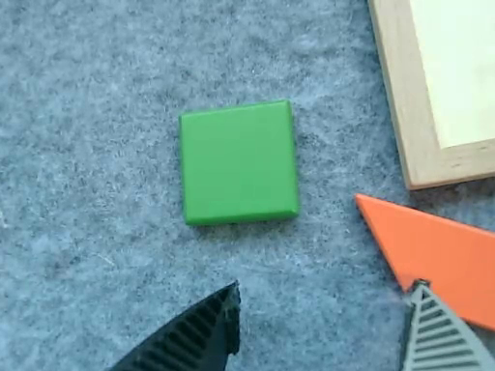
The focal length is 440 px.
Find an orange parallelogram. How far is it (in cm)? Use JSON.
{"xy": [468, 271], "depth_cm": 11.7}
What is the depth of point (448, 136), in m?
0.12
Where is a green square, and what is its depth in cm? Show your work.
Position in the image: (238, 162)
Edges: (233, 107), (243, 222)
Apparent size = sqrt((243 - 233)**2 + (222 - 107)**2) = 115 px
True size ~ 3.4 cm
Distance = focal length * true size / apparent size = 440 * 3.4 / 115 = 13.0 cm
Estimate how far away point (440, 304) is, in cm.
11.0
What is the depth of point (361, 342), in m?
0.13
